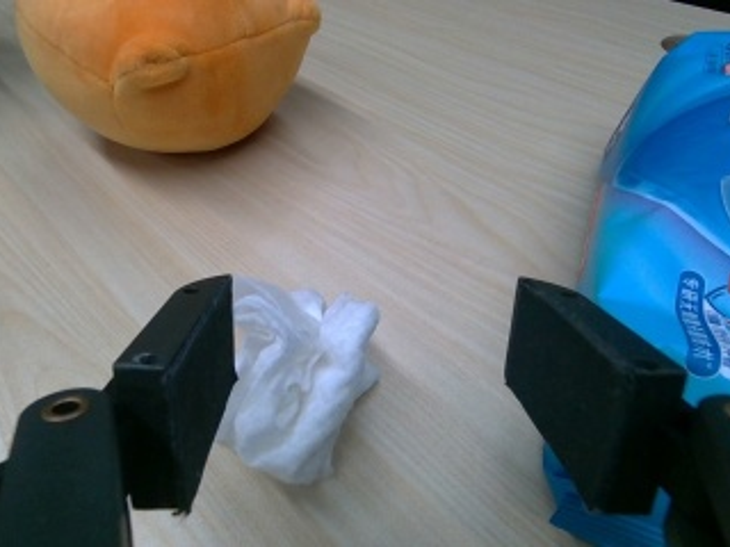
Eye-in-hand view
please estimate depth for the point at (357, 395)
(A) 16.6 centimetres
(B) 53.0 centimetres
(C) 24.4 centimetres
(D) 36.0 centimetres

A

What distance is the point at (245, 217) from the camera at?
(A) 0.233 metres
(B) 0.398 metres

A

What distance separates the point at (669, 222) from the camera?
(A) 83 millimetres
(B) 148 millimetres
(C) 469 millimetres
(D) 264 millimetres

B

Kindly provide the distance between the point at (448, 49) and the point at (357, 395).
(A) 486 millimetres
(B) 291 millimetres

B

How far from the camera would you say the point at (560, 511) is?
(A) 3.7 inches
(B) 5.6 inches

B

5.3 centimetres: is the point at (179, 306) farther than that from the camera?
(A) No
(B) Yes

B

